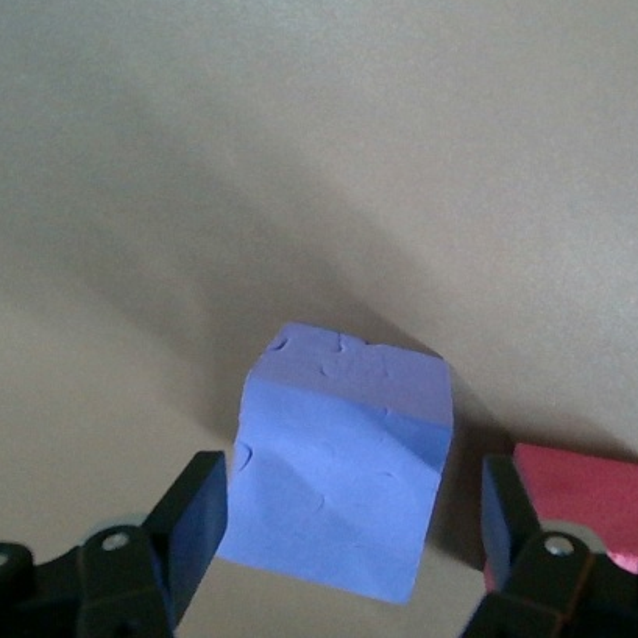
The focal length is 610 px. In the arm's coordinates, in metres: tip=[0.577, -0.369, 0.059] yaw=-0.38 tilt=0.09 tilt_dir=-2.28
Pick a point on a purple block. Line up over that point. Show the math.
Purple block: pixel (347, 418)
Where the gripper would land: (354, 492)
Offset right in the image ≈ -0.001 m
Offset up in the image ≈ 0.022 m
Image right, in the arm's axes = (cos(yaw), sin(yaw)) = (cos(-0.38), sin(-0.38)) = (0.929, -0.371)
Image up, in the arm's axes = (-sin(yaw), cos(yaw)) = (0.371, 0.929)
Move = offset right * image right + offset up * image up = -0.001 * (0.929, -0.371) + 0.022 * (0.371, 0.929) = (0.007, 0.021) m
Goal = tip + move = (0.577, -0.369) + (0.007, 0.021) = (0.584, -0.348) m
Distance to move = sqrt(0.007^2 + 0.021^2) = 0.022 m
Lined up before the move (within 0.02 m)? 0.022 >= 0.02, so no
